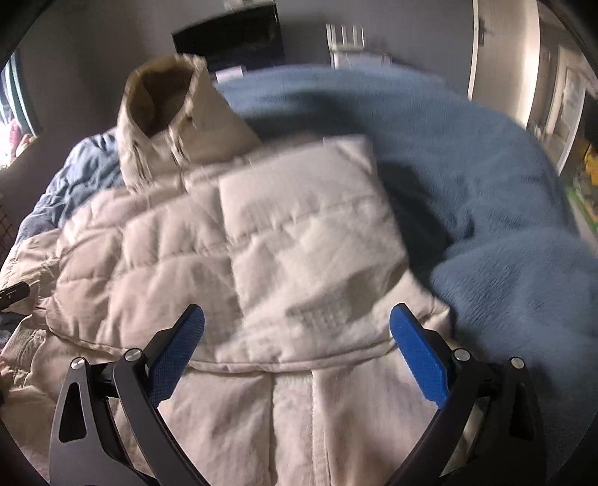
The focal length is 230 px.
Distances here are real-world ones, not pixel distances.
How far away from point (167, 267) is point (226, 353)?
99 millimetres

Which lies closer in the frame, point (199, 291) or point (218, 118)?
point (199, 291)

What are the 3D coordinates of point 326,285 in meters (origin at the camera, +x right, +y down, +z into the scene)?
(0.019, 0.027, 0.151)

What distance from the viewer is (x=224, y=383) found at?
0.127 meters

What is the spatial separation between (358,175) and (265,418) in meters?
0.205

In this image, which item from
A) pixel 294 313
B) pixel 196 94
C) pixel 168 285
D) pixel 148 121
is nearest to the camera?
pixel 294 313

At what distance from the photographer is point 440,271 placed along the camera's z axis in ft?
0.479

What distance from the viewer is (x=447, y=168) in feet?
0.814

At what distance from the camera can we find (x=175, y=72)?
0.312 m

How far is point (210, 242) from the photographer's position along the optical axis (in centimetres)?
19.2

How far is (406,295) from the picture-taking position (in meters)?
0.131

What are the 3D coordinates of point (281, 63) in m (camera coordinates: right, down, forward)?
(-0.108, -1.145, 1.129)

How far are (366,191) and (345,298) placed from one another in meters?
0.091

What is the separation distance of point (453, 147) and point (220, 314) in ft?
1.172

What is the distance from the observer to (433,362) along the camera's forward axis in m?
0.064

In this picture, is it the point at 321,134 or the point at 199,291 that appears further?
the point at 321,134

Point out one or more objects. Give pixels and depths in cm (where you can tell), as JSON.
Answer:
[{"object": "plain blue blanket", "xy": [504, 224]}, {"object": "white puffer jacket", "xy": [262, 239], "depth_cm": 18.2}]

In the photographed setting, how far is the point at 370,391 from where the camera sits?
0.370 feet
